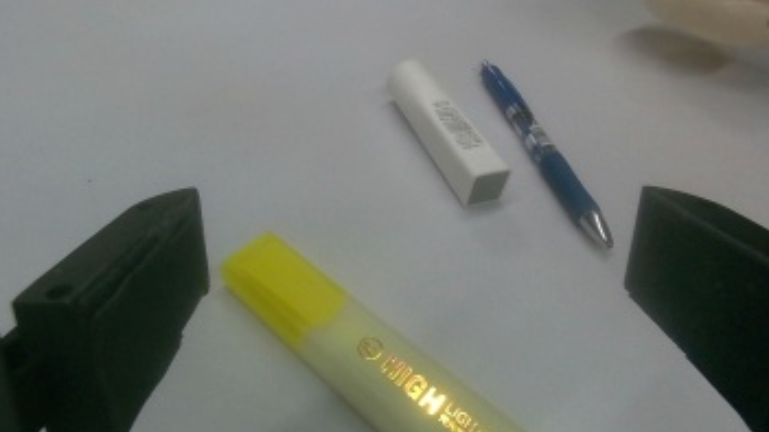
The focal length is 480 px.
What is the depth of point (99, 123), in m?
0.225
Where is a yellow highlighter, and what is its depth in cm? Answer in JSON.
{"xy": [399, 391], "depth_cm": 12.8}
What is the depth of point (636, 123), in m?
0.271
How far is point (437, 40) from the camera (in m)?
0.328
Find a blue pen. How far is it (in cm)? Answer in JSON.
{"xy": [575, 198], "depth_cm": 20.4}
